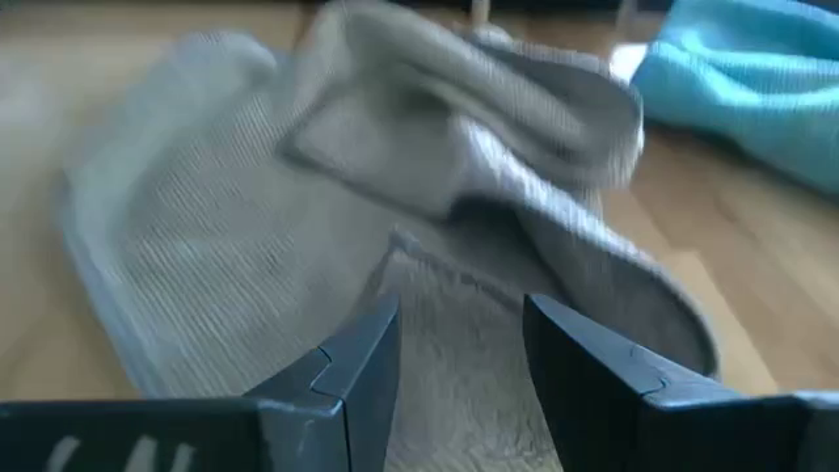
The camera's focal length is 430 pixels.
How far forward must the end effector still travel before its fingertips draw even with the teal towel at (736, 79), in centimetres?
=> 13.3
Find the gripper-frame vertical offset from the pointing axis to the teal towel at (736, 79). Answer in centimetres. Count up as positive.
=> 5.6
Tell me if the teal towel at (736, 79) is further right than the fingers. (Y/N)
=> Y
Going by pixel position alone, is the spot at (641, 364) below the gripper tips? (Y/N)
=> Y
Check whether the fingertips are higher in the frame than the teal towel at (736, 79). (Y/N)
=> N
